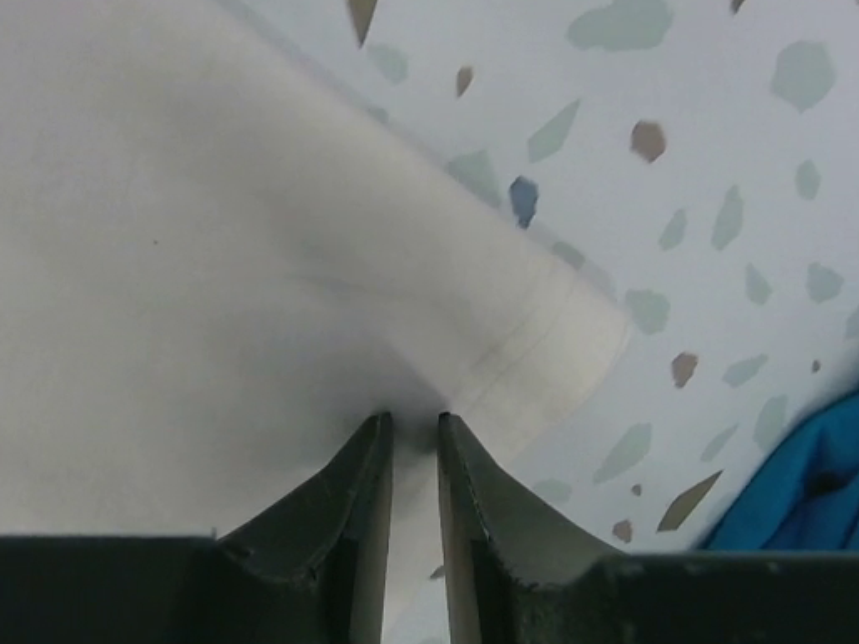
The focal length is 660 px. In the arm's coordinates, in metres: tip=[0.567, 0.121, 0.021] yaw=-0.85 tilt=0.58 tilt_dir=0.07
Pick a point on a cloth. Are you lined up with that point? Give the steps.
Cloth: pixel (849, 484)
Spot straight below the gripper: (403, 414)
Error right in the picture ≈ 0.131 m
Error up in the picture ≈ -0.039 m
Picture right, in the arm's axes = (cos(yaw), sin(yaw)) = (cos(-0.85), sin(-0.85)) = (0.660, -0.751)
Picture up, in the arm's axes = (-sin(yaw), cos(yaw)) = (0.751, 0.660)
Move = error right × picture right + error up × picture up = 0.131 × (0.660, -0.751) + (-0.039) × (0.751, 0.660) = (0.057, -0.124) m
New position = tip + move = (0.567, 0.121) + (0.057, -0.124) = (0.624, -0.003) m
Distance to move = √(0.057² + (-0.124)²) = 0.136 m
Lined up (within 0.02 m)? 0.136 ≥ 0.02, so no
